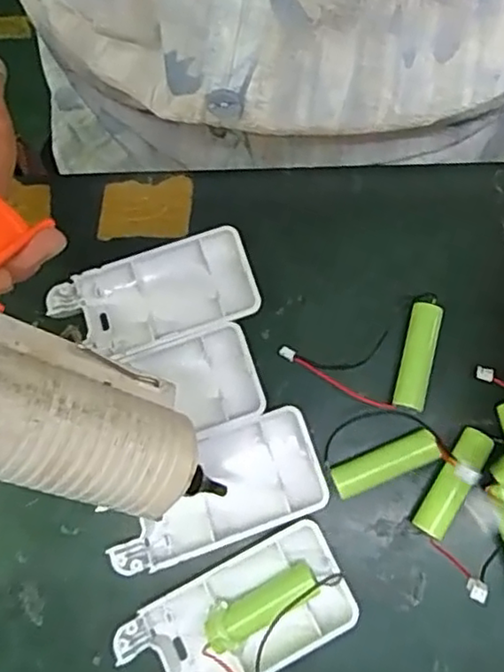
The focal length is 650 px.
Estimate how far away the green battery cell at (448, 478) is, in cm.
28.6
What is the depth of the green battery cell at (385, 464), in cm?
28.7
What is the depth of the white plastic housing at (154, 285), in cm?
30.9
